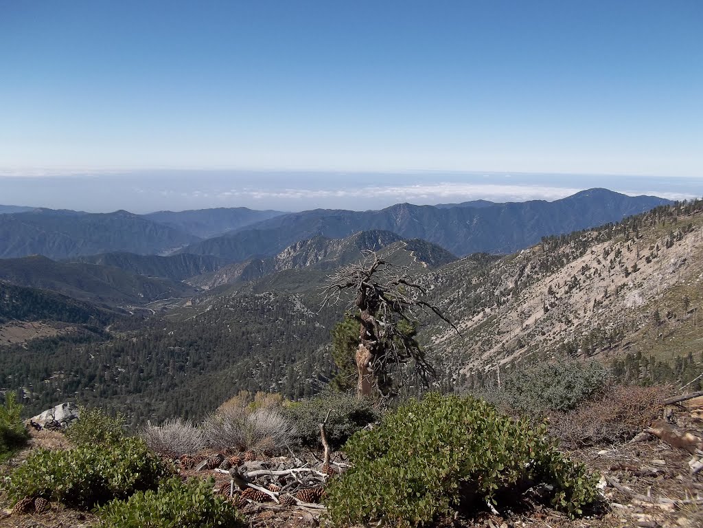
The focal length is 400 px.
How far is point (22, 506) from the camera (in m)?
6.05
